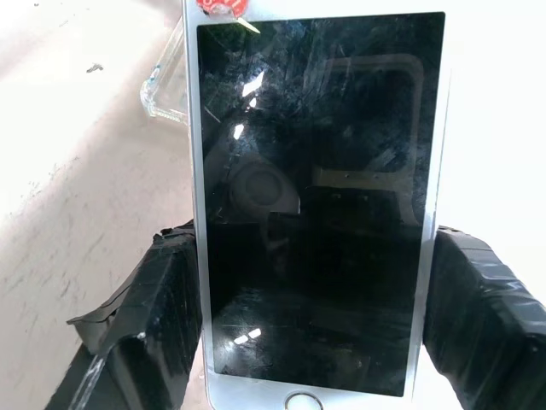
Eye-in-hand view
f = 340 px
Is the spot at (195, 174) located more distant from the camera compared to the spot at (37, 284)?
nope
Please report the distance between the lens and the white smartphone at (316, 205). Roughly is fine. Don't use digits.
seventy-two millimetres
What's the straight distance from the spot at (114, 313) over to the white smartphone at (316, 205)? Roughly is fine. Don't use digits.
forty-five millimetres
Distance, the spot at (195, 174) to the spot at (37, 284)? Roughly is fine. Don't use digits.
eighty-three millimetres
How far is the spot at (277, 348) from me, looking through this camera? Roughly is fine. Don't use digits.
eighty millimetres
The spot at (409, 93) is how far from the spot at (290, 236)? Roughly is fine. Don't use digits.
thirty-eight millimetres
